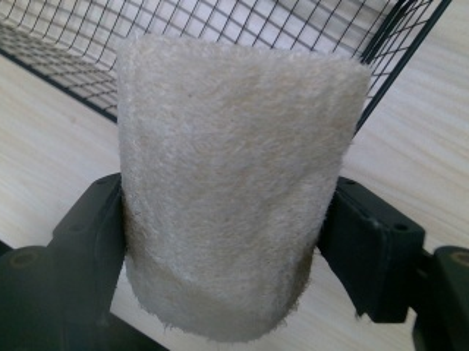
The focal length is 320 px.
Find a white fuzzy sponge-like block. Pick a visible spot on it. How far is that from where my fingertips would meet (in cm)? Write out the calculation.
Where the fingertips would meet: at (217, 199), depth ≈ 11.2 cm
White fuzzy sponge-like block: at (238, 114), depth ≈ 5.5 cm
Forward = object depth - fingertip depth = 5.5 - 11.2 = -5.7 cm
Right of the fingertips ≈ -0.1 cm
Down from the fingertips ≈ -1.9 cm
Distance = √(forward² + right² + down²) = √((-5.7)² + (-0.1)² + (-1.9)²) = 6.0 cm
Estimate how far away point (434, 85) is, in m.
0.209
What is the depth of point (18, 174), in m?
0.299
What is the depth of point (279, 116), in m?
0.056
